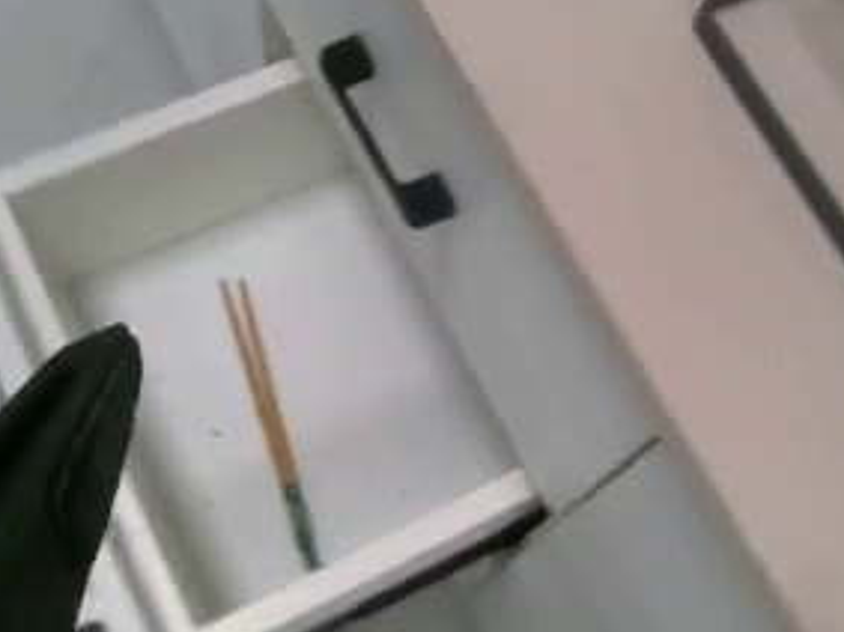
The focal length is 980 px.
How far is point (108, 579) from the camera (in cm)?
49.7
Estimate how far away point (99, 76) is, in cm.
112.9
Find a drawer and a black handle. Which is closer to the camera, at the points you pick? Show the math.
Drawer: pixel (204, 192), depth ≈ 68.6 cm
Black handle: pixel (424, 198), depth ≈ 43.6 cm
Comparison: 43.6 < 68.6
Closer: black handle
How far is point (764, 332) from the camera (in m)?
0.299
